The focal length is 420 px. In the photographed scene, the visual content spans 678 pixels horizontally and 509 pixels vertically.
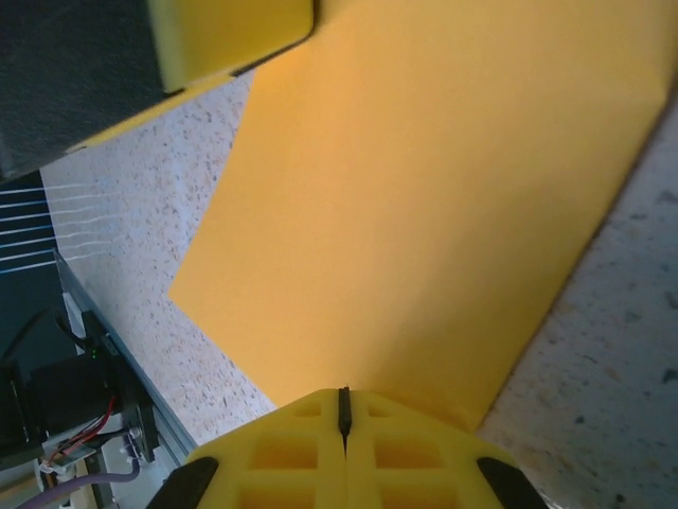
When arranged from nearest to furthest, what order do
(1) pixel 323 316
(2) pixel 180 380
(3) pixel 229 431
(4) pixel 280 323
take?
1. (1) pixel 323 316
2. (4) pixel 280 323
3. (3) pixel 229 431
4. (2) pixel 180 380

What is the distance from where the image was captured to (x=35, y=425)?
33.2 cm

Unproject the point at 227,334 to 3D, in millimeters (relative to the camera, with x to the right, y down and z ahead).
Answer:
(-49, 33, 179)

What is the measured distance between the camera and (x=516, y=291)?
7.4 centimetres

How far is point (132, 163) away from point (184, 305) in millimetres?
85

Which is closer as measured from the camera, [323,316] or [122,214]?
[323,316]

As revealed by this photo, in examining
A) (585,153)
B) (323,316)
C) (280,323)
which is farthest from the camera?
(280,323)

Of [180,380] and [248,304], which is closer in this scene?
[248,304]

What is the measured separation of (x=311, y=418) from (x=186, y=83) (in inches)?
2.55

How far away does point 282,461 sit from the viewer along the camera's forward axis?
70 mm

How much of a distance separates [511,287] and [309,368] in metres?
0.077

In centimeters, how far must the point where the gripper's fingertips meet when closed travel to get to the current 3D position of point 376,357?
1.8

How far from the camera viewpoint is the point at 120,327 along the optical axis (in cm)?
35.9

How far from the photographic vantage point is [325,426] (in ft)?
0.234

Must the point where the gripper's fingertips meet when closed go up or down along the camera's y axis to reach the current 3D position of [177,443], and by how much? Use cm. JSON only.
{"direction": "down", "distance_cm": 9.9}

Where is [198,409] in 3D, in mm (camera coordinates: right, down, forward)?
(-82, 87, 239)

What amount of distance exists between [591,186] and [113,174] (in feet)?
0.893

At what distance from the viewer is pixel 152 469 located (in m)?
0.399

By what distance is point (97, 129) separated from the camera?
0.074 metres

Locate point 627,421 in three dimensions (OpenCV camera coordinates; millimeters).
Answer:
(45, 26, 65)

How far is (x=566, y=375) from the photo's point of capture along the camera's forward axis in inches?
2.77

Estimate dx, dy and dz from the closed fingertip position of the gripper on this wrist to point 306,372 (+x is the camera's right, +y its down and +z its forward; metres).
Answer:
(-0.012, 0.002, 0.042)

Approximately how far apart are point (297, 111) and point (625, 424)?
0.096 m

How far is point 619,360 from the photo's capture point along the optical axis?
63 millimetres

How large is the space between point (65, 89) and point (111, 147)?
8.11 inches

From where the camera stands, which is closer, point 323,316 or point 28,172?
point 28,172

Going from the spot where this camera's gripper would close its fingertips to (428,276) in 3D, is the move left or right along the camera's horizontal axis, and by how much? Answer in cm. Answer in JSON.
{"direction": "right", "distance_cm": 1.7}
